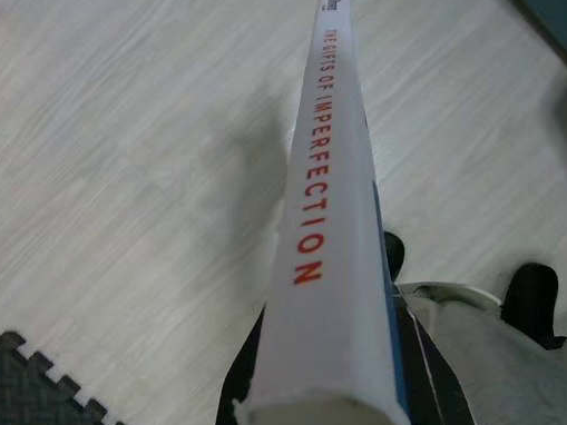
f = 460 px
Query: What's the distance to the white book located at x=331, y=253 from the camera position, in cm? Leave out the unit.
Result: 7.8
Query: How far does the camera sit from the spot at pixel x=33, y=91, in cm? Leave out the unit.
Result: 63.5
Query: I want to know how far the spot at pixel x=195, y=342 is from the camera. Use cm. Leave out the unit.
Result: 64.6
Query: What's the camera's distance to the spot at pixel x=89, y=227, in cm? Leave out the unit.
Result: 64.0
